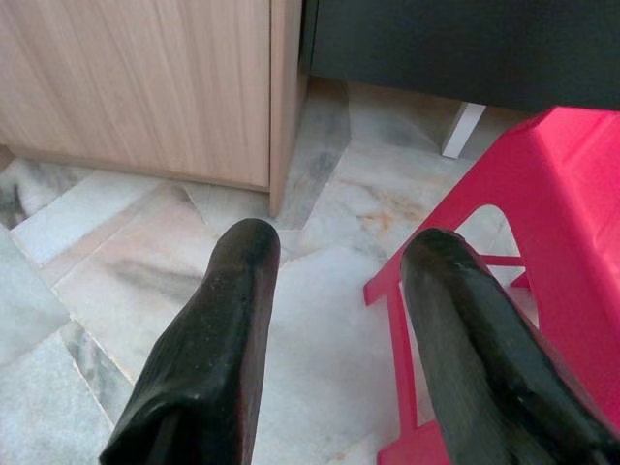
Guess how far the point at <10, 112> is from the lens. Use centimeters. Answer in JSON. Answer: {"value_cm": 64.0}
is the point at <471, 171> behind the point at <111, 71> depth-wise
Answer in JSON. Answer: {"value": false}
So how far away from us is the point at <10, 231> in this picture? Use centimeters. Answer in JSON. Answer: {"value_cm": 71.1}
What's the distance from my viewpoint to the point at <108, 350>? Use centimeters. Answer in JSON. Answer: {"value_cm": 61.5}
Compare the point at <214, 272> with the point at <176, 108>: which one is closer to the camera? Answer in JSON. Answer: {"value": "point at <214, 272>"}
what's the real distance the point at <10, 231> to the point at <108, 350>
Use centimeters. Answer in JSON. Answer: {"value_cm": 31.3}
